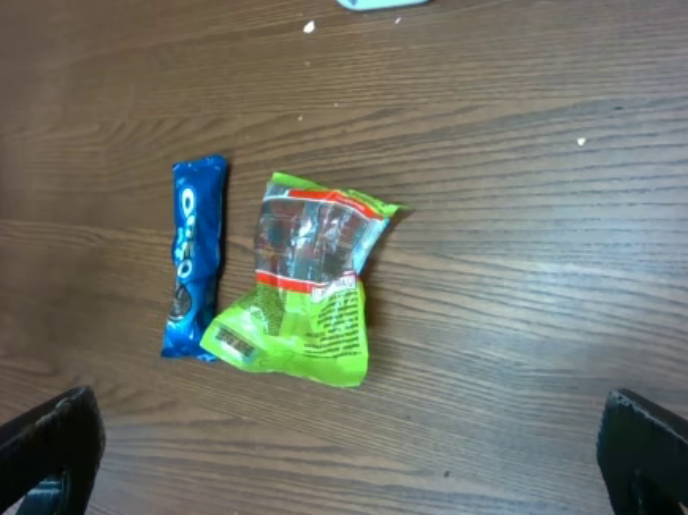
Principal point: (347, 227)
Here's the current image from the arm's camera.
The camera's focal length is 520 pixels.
What is the position of the blue Oreo pack relative to the gripper's fingertip point, as x, y, z in metres with camera axes x right, y down, z forward?
-0.141, -0.085, 0.397
